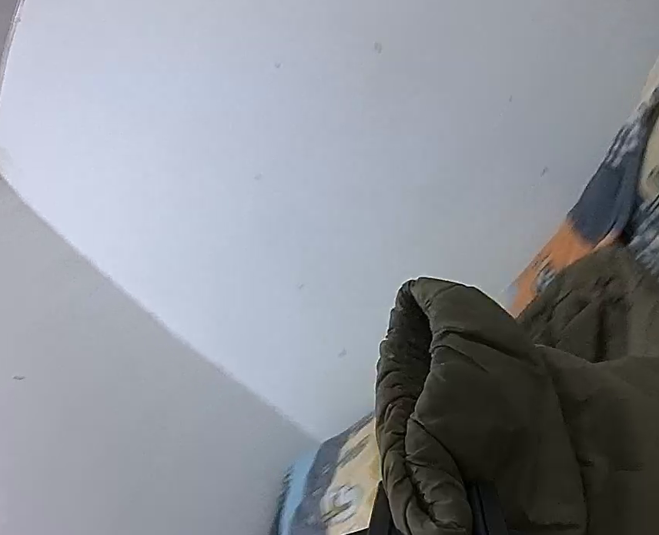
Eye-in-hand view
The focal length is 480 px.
Looking at the spot at pixel x=348, y=363 and the spot at pixel x=342, y=88, the camera sits closer to the spot at pixel x=342, y=88.
Looking at the spot at pixel x=165, y=369 and the spot at pixel x=445, y=115, the camera sits closer to the spot at pixel x=445, y=115.
Looking at the spot at pixel x=191, y=518 and the spot at pixel x=317, y=351, the camera sits closer to the spot at pixel x=191, y=518.
The distance from the camera to the spot at pixel x=118, y=33 comes out to 116.3 centimeters.
